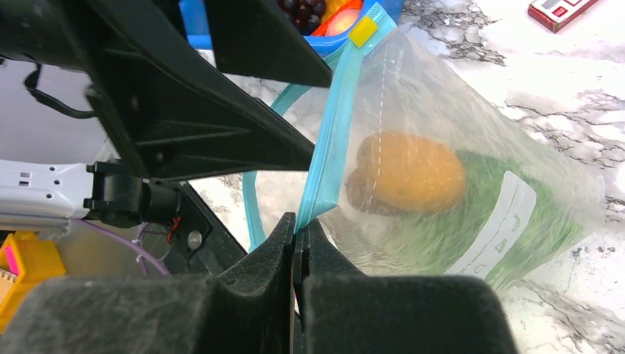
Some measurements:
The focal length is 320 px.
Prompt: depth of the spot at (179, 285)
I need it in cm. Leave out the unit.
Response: 3.3

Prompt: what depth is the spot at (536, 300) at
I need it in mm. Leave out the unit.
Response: 292

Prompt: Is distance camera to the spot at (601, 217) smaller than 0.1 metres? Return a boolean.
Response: false

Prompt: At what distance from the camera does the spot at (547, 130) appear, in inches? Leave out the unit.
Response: 12.3

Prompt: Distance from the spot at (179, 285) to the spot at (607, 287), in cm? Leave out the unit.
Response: 36.5

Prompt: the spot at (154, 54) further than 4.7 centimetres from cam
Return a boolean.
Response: true

